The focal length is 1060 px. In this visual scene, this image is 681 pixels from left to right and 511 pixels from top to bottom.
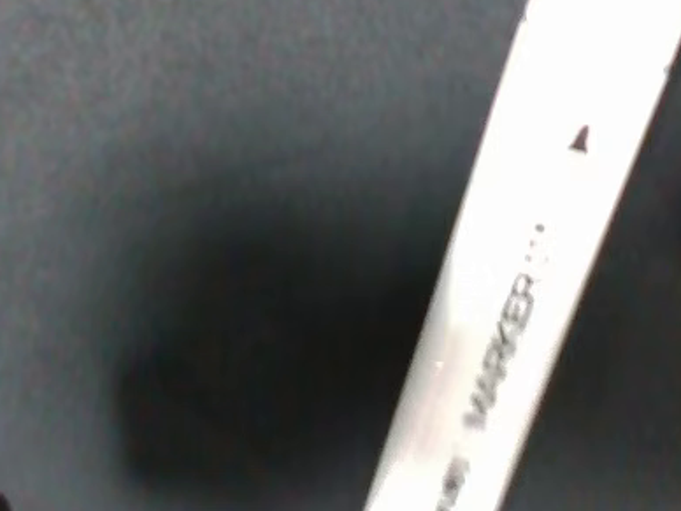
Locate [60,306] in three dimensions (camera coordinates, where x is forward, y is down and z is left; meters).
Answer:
(0.131, 0.006, 0.034)

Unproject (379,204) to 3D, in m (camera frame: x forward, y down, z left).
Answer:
(0.123, -0.006, -0.005)

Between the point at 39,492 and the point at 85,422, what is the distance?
0.01 m

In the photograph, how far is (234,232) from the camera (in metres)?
0.13

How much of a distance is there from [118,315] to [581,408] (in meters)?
0.06

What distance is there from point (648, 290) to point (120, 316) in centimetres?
6.3

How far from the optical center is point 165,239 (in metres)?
0.13

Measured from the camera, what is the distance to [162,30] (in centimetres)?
12.0

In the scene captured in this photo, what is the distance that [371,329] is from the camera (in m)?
0.13

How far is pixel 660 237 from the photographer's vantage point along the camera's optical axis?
12.4 cm

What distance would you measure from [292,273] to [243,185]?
0.01 m

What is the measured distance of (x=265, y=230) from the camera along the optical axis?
125 mm

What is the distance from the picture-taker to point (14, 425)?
5.34 inches

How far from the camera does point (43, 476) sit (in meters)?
0.14

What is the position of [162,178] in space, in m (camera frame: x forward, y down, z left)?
(0.125, -0.009, 0.021)

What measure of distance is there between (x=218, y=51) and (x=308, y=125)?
1.3 centimetres

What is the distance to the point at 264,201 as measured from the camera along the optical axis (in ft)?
0.41
